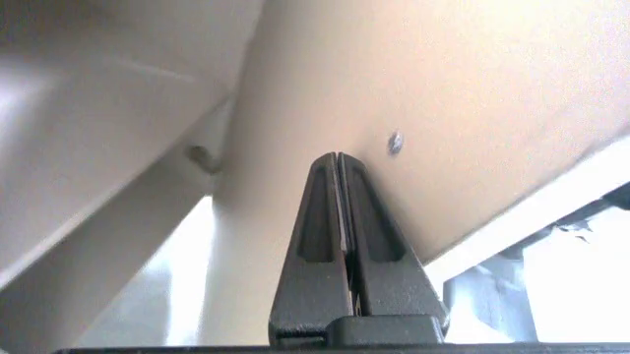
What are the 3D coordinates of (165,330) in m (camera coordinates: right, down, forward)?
(-0.294, 0.297, 0.622)

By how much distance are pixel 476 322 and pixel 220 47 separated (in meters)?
0.505

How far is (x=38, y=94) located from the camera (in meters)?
0.316

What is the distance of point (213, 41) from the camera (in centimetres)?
42.8

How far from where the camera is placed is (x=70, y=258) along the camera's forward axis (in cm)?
50.4

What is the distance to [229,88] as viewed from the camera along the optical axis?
47.7 centimetres

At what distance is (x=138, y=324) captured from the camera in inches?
23.69

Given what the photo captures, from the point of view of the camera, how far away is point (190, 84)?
0.444m

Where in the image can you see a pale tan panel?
[472, 80]

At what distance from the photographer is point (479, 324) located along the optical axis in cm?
41.7

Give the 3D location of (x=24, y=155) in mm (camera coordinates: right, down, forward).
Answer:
(-273, -23, 295)

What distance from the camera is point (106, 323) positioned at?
0.571 meters
